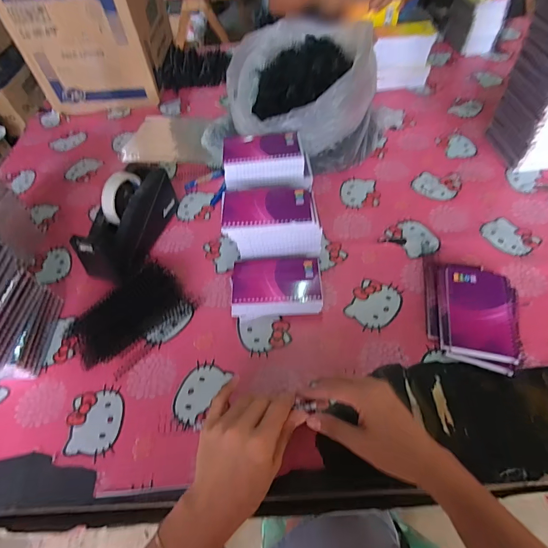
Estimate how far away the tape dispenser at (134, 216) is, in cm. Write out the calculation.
Edges: (165, 169), (89, 275)
Physical size ≈ 21.9 cm
Apparent size = √((165 - 89)² + (275 - 169)²) = 130 px
Focal length ≈ 350 px
Distance = focal length × physical size / apparent size = 350 × 21.9 / 130 = 59.0 cm
